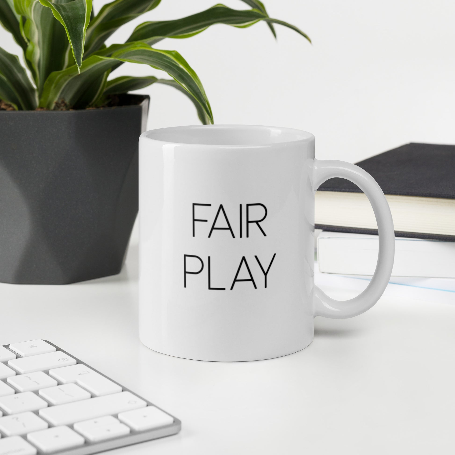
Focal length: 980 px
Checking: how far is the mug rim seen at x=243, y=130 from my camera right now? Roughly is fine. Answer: 492 mm.
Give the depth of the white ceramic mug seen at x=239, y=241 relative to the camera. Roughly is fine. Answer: 433 mm.
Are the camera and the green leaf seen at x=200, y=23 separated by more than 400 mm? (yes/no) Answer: Yes.
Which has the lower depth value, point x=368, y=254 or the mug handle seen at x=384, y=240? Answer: The mug handle seen at x=384, y=240.
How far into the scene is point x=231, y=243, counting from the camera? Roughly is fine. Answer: 433 mm.
